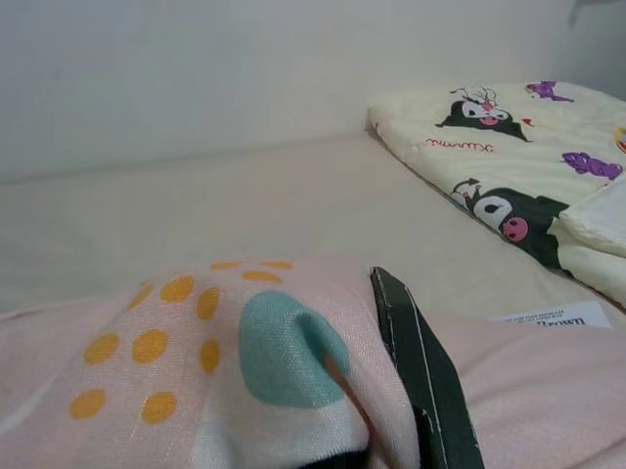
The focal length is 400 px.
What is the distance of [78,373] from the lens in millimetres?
82

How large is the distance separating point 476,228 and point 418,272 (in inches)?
7.36

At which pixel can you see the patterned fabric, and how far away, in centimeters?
(245, 352), 6.7 centimeters

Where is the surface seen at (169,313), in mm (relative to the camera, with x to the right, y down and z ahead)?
(-30, 16, 82)

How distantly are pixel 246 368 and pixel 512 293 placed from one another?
605 millimetres

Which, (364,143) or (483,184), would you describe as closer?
(483,184)

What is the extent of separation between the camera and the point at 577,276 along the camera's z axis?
59.4cm

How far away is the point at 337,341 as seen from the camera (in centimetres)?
6.4

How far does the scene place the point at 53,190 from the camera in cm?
82.8

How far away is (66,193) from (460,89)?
100.0cm

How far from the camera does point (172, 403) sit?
0.229 feet

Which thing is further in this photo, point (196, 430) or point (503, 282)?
point (503, 282)

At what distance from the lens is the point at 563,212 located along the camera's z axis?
2.037ft

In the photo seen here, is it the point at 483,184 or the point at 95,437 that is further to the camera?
the point at 483,184

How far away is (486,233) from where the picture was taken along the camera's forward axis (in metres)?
0.719

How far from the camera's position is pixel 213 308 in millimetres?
74

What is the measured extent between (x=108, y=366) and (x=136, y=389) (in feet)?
0.034

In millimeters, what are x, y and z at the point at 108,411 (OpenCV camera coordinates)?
(-38, 32, 73)
